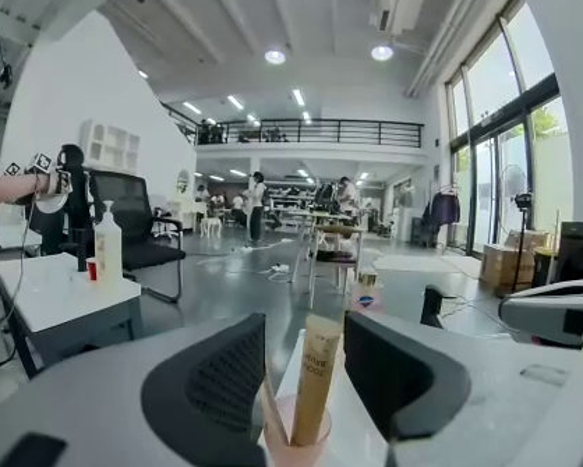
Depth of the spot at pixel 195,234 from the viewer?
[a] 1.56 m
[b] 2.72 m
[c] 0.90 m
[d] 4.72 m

d

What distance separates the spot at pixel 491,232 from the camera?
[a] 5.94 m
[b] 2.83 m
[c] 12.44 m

b

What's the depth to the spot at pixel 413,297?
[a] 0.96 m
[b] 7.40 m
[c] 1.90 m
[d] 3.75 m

c

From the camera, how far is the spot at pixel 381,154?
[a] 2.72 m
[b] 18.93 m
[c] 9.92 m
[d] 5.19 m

d

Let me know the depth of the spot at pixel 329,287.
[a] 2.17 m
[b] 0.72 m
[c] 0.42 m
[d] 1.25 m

a

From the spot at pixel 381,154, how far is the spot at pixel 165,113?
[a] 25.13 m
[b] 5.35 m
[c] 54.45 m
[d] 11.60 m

b

